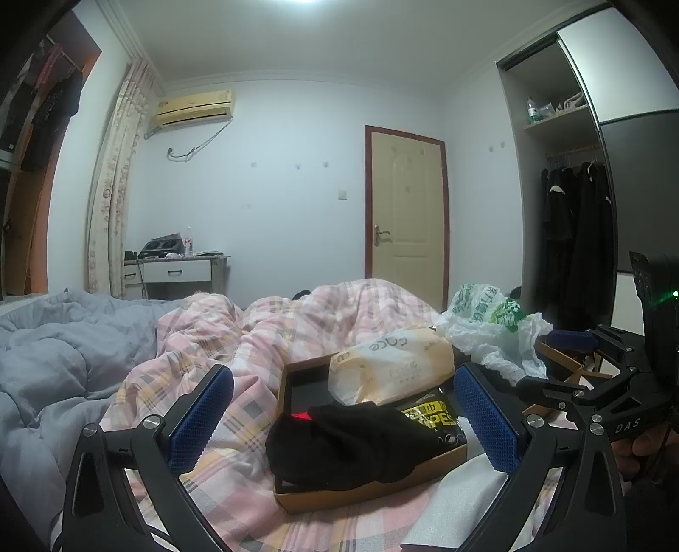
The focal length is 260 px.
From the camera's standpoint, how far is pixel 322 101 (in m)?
2.09

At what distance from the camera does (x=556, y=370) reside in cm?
21.6

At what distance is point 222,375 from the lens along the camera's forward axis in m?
0.10

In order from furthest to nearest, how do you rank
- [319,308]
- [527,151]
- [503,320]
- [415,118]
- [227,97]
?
1. [415,118]
2. [227,97]
3. [527,151]
4. [319,308]
5. [503,320]

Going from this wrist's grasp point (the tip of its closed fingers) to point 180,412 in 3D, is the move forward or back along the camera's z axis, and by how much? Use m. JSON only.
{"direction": "back", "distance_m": 0.059}

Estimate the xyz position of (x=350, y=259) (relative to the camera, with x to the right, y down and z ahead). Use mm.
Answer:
(76, -265, 2371)

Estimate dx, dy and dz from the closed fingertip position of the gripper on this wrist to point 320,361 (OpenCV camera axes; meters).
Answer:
(-0.031, 0.074, 0.243)

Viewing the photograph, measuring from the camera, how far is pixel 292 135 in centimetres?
208.2

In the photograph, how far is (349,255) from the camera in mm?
2367

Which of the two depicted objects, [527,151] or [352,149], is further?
[352,149]

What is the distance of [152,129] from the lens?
5.527ft

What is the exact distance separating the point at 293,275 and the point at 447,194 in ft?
5.91

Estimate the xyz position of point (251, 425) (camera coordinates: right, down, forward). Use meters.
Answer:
(-0.078, 0.118, 0.194)

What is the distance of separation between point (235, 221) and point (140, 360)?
1921 mm

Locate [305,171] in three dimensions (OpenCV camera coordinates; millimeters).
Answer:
(-329, -1050, 2166)

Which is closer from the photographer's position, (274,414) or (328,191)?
(274,414)

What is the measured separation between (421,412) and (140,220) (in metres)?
2.63

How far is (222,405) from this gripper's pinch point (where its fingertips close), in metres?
0.06

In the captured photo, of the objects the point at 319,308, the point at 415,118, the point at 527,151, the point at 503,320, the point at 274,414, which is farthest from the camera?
the point at 415,118

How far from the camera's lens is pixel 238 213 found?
2.08 meters

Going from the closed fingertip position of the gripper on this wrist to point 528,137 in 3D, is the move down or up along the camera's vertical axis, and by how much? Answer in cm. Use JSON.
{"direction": "up", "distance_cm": 85.2}

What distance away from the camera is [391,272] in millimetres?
2463

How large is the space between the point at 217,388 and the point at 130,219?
104.73 inches

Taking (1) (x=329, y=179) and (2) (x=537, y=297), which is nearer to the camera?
(2) (x=537, y=297)

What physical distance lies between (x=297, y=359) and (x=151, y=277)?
182.1 centimetres

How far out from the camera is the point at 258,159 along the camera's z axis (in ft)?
6.72

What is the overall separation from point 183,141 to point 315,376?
2545 millimetres
